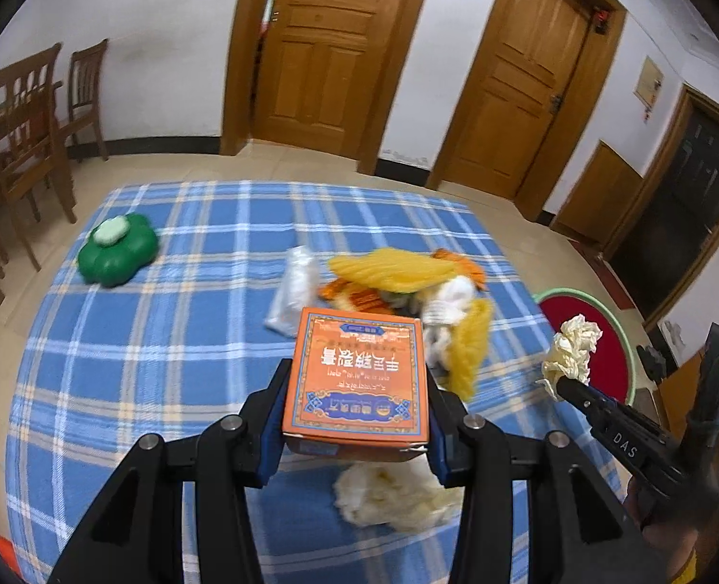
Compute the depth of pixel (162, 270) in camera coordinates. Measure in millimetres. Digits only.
230

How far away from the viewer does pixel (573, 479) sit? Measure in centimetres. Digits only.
4.8

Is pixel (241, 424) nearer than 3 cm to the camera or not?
No.

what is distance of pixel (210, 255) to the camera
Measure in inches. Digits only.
10.1

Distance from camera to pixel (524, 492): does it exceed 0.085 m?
Yes.

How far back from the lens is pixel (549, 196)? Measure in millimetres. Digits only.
1814

